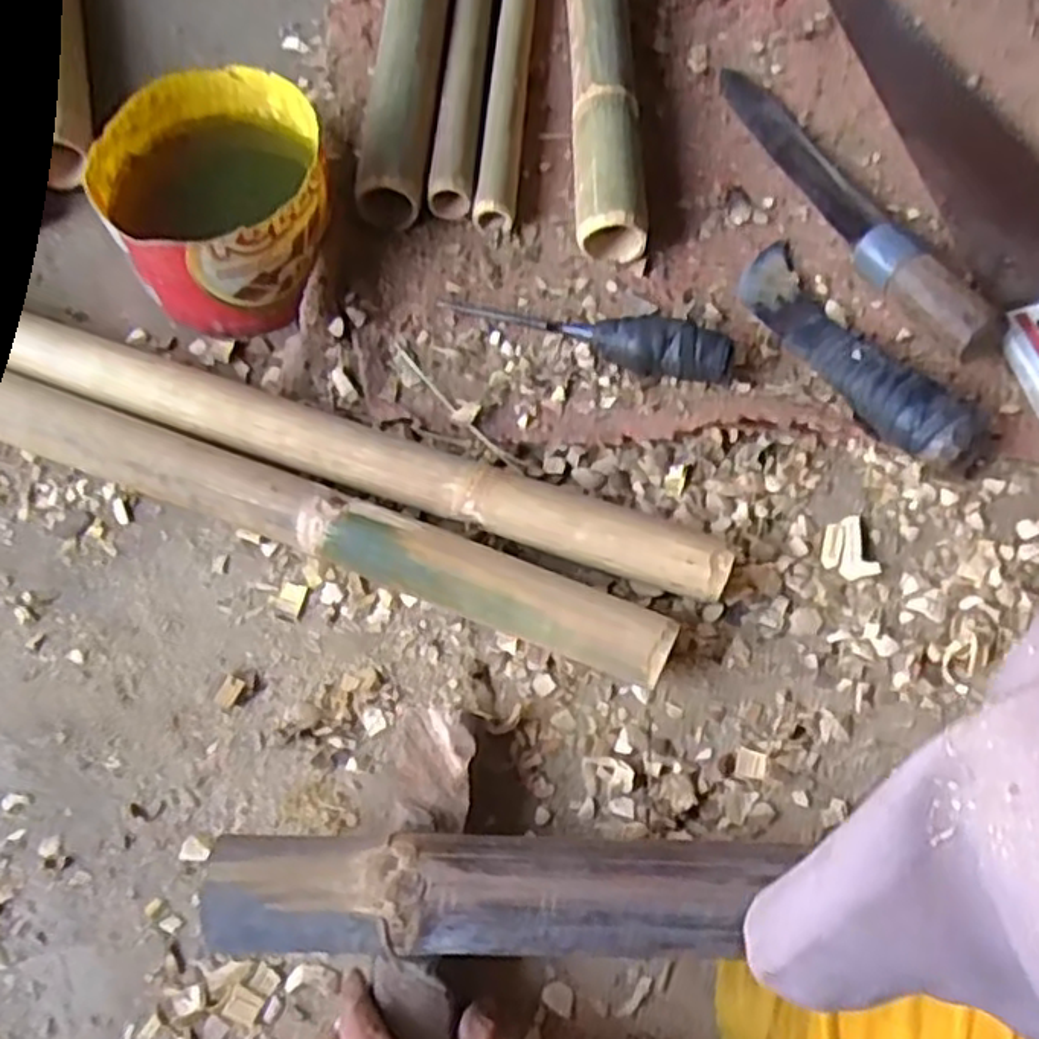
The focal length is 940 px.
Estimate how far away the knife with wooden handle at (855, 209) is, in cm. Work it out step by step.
Endpoints: (720, 83), (993, 351)
Physical size ≈ 27.5 cm
Size in pixels = sqrt((993 - 720)^2 + (351 - 83)^2) = 383 px
Distance = focal length * physical size / size in pixels = 940 * 27.5 / 383 = 67.5 cm
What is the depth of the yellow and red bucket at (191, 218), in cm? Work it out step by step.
Endpoints: (225, 65), (225, 338)
Physical size ≈ 19.2 cm
Size in pixels = 338 - 65 = 273 px
Distance = focal length * physical size / size in pixels = 940 * 19.2 / 273 = 66.1 cm
